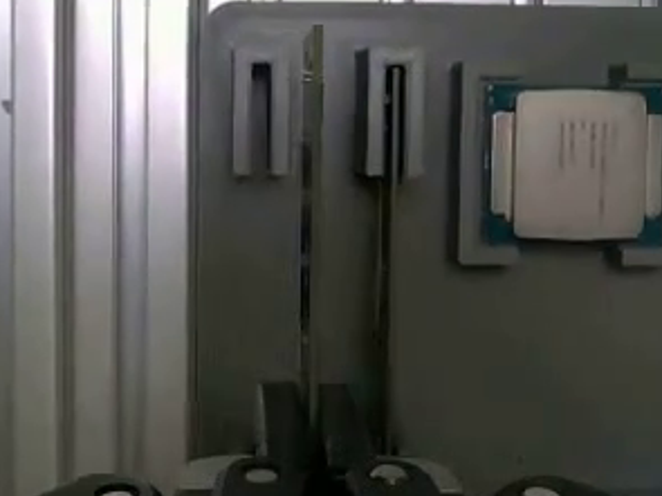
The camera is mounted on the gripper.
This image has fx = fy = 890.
How much distance separates the camera from the processor chip at (575, 167), in cm? A rough figure will do. Digits only. Answer: 25
What's the as-the-crow-flies distance from the surface at (160, 355) to the processor chip at (575, 167), in cm? A rough figure will do. Digits only. Answer: 13
Based on this photo, what's the distance between the surface at (14, 326) and the surface at (355, 331), in cm? A rough figure will do. Digits only. Answer: 10
From where this photo was taken, how far away is the ram at (310, 221), in cm? A rough figure will do. Digits only. Answer: 26
Depth of the surface at (523, 360) from the viewer, in cm? A rough figure will do. Digits only. Answer: 27
What depth would a depth sensor at the camera report for the grey holder at (463, 355), in cm? A rough figure will do. Digits only. Answer: 27
